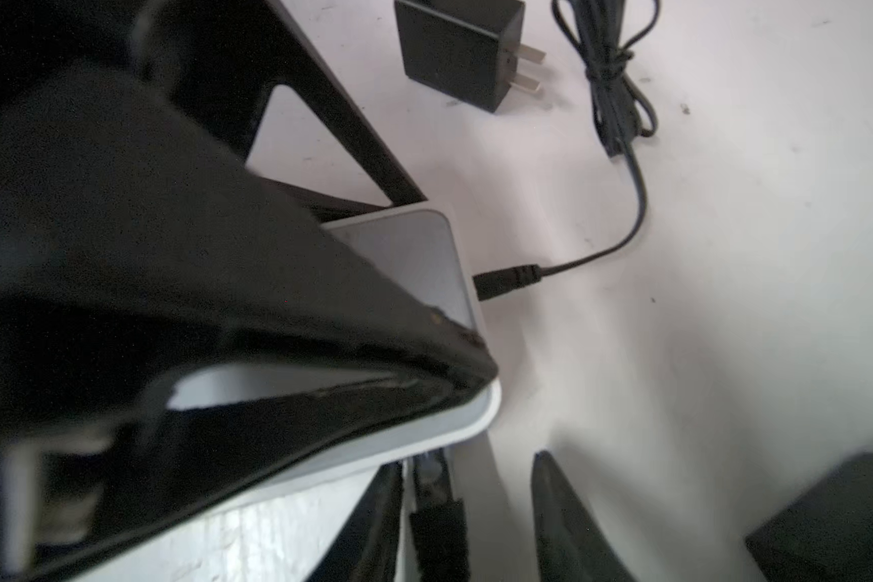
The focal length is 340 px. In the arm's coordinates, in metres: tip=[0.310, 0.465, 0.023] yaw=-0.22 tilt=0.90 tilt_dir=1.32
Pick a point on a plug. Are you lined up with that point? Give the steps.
Plug: at (439, 505)
Spot straight below the gripper: (464, 465)
Error right in the picture ~ -0.007 m
Error up in the picture ~ -0.009 m
Picture right, in the arm's axes = (cos(yaw), sin(yaw)) = (cos(-0.22), sin(-0.22)) = (0.976, -0.218)
Picture up, in the arm's axes = (-sin(yaw), cos(yaw)) = (0.218, 0.976)
Move = error right * picture right + error up * picture up = -0.007 * (0.976, -0.218) + (-0.009) * (0.218, 0.976) = (-0.009, -0.007) m
Target = tip + move = (0.310, 0.465) + (-0.009, -0.007) = (0.301, 0.458) m
Distance to move = sqrt((-0.009)**2 + (-0.007)**2) = 0.011 m
Lined up (within 0.02 m)? 0.011 < 0.02, so yes
